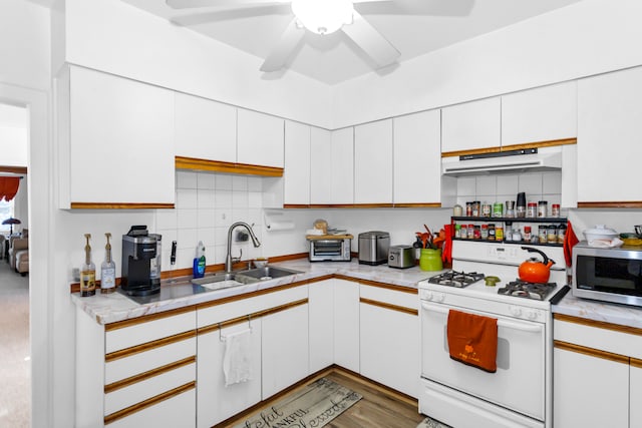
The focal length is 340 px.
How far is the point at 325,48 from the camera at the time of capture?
2566 millimetres

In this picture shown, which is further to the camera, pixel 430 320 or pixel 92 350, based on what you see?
pixel 430 320

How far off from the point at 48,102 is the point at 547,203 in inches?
126

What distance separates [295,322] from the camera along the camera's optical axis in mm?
2521

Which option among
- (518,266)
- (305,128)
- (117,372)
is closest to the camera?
(117,372)

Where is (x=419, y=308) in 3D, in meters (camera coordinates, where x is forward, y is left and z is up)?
(2.25, -0.65, -0.62)

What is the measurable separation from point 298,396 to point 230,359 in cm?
72

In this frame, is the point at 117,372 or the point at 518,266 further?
the point at 518,266

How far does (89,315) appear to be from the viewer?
1.74 m

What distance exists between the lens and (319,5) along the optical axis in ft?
4.36

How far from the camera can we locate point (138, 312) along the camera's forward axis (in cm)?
172

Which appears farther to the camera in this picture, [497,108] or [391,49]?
[497,108]

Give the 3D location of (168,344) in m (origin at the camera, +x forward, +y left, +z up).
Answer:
(1.84, 0.82, -0.70)

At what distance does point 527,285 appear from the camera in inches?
81.1

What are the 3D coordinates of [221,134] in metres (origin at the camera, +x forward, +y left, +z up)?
(2.42, 0.71, 0.56)

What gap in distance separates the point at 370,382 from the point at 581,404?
133cm

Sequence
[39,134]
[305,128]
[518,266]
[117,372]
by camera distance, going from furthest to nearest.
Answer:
[305,128] > [518,266] > [39,134] > [117,372]

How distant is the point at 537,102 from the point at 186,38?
227cm

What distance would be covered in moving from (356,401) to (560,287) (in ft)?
5.03

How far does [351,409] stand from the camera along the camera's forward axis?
2.34 m

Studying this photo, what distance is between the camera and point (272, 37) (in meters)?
2.41

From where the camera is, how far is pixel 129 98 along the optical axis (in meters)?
1.98

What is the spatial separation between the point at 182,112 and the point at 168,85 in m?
0.17
